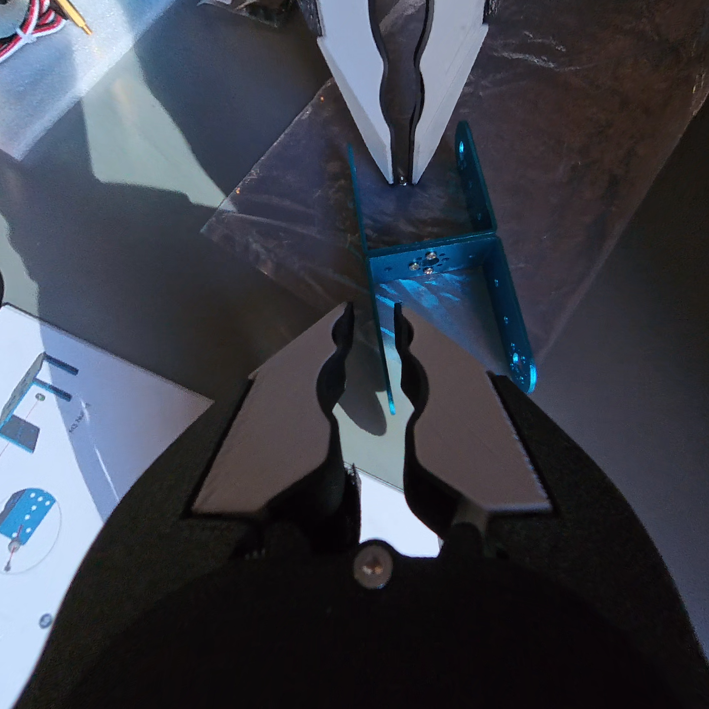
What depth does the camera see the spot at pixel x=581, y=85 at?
Around 17.3 cm.
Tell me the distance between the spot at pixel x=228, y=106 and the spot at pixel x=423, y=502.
It comes to 23.1 cm.
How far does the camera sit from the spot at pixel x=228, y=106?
It's about 20.1 cm away.
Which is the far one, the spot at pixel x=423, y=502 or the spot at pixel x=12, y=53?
I'd go with the spot at pixel x=12, y=53.
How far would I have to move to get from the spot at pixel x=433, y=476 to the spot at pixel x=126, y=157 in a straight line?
Roughly 23.7 cm.
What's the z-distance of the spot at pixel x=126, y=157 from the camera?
About 20.2 cm from the camera.
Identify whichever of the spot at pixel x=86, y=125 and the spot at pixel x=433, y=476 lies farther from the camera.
It's the spot at pixel x=86, y=125.
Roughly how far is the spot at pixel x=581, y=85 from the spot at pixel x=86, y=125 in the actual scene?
About 28.0 cm.
